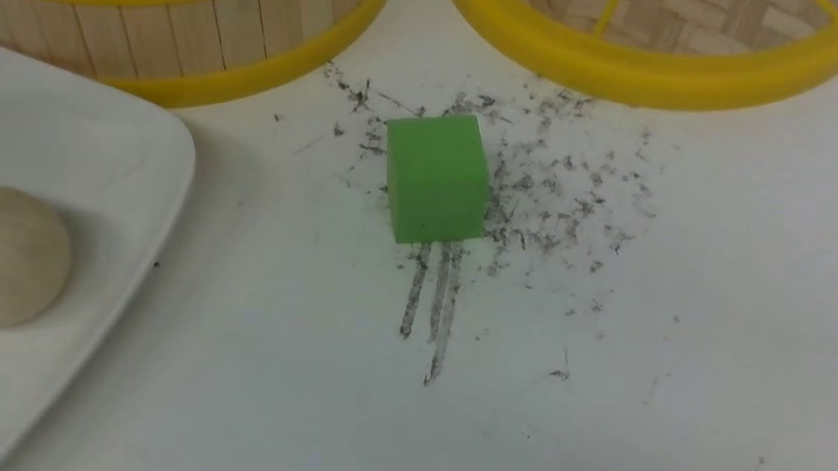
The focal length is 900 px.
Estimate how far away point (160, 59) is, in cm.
37.1
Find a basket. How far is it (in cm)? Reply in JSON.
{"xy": [189, 47], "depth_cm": 36.9}
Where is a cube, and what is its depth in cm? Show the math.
Pixel: (437, 163)
Opposite edges: (434, 118), (442, 241)
Size in pixels = √((442 - 434)² + (241 - 118)²) = 123 px
Actual size ≈ 4.6 cm
Distance = focal length · actual size / size in pixels = 900 · 4.6 / 123 = 33.7 cm
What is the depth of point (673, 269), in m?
0.352
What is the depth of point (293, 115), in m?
0.392
